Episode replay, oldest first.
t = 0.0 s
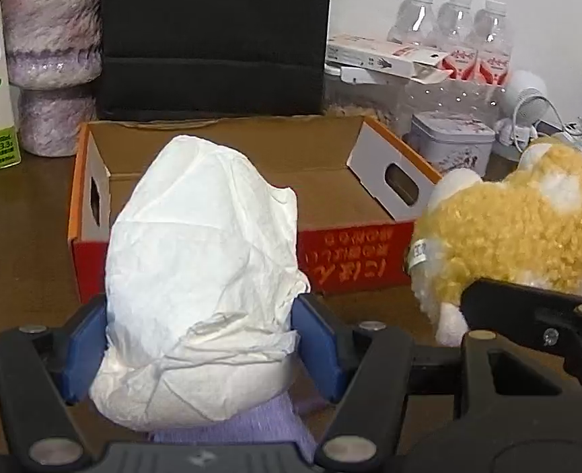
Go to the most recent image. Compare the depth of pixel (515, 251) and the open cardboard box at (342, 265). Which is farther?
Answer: The open cardboard box at (342, 265).
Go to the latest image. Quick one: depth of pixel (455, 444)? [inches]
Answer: Approximately 2.5 inches.
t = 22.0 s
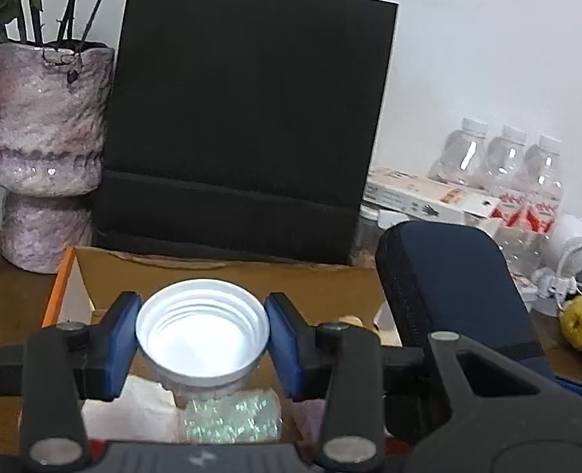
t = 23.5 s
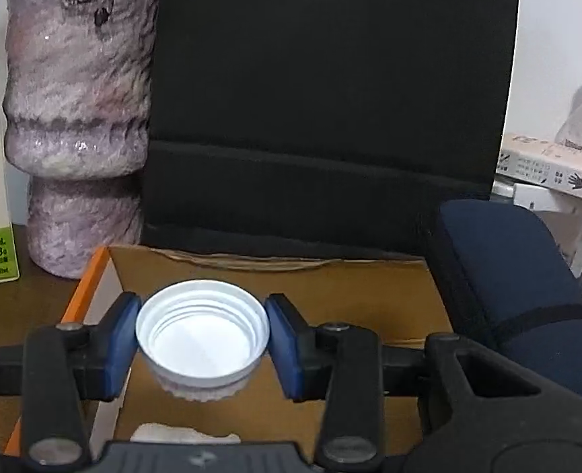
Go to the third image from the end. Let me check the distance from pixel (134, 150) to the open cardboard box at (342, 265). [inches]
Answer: Approximately 10.5 inches.
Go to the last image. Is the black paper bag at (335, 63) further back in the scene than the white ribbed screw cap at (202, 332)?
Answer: Yes.
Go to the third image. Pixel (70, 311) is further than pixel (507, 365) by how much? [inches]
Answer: Approximately 5.6 inches.
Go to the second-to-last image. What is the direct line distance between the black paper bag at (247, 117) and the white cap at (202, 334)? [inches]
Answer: Approximately 13.5 inches.
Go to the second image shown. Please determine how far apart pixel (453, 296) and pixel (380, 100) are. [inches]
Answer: Approximately 11.9 inches.
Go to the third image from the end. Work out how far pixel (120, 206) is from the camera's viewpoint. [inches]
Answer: Approximately 19.0 inches.
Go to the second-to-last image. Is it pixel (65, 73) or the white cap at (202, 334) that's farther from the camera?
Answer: Pixel (65, 73).
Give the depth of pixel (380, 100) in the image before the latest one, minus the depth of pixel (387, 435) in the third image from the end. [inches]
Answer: 14.8 inches.
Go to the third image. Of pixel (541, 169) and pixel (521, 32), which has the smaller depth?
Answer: Pixel (541, 169).
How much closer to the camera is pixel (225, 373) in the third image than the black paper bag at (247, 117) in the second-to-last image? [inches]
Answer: 12.8 inches.
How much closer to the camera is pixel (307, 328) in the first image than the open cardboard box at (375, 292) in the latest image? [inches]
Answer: 8.2 inches.
